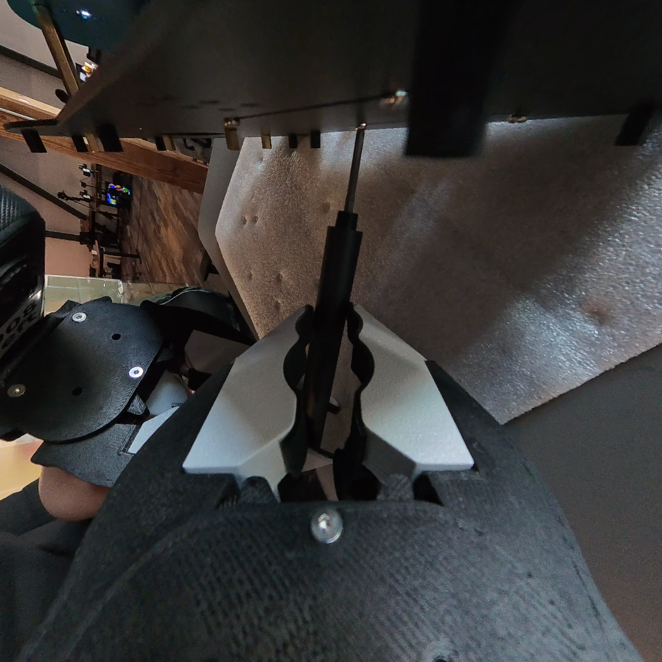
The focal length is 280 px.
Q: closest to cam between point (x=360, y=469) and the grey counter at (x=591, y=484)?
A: the grey counter at (x=591, y=484)
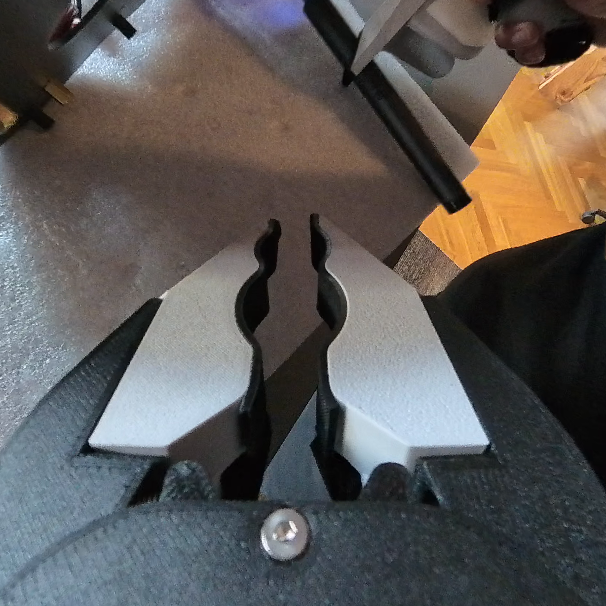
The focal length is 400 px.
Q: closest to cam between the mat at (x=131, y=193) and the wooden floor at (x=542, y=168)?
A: the mat
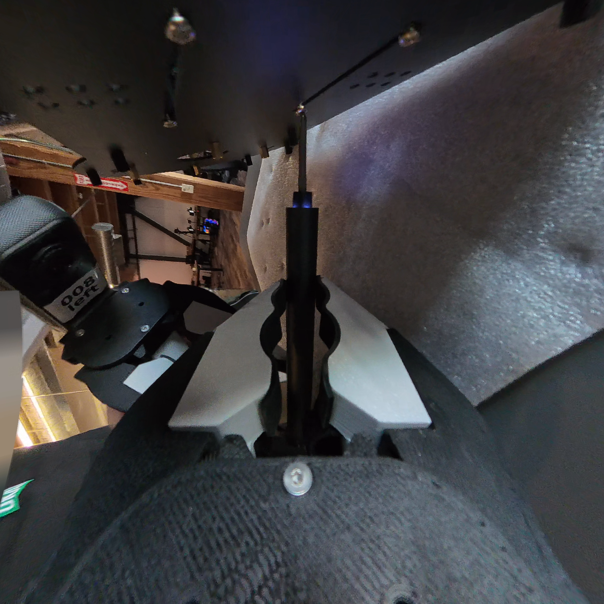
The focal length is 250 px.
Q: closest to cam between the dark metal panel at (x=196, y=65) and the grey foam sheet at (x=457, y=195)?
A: the dark metal panel
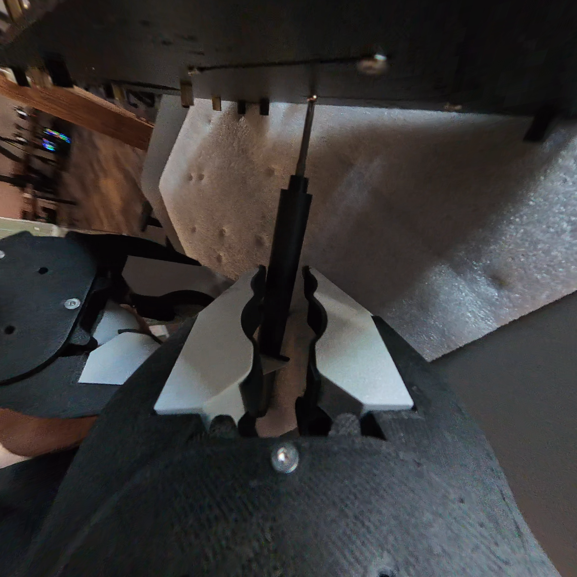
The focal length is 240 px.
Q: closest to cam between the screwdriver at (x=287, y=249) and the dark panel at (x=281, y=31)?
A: the dark panel
